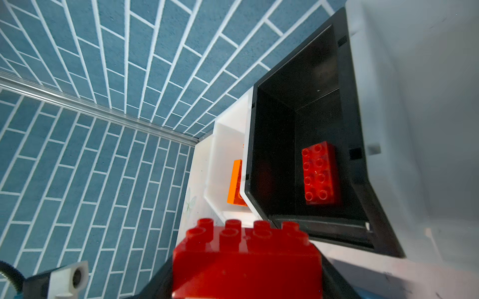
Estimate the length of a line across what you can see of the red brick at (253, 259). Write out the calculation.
Physical size ~ 5.9 cm
Edge pixels: (172, 259), (321, 259)
Size in pixels = 321 - 172 = 149 px
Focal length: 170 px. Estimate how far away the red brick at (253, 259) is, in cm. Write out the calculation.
Distance from the camera = focal length * physical size / size in pixels = 170 * 5.9 / 149 = 6.7 cm
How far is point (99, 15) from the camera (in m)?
0.267
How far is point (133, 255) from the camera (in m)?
0.561
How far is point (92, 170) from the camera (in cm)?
53.8
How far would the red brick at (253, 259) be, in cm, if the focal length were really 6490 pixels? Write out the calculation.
Distance from the camera = focal length * physical size / size in pixels = 6490 * 5.9 / 149 = 257.0 cm
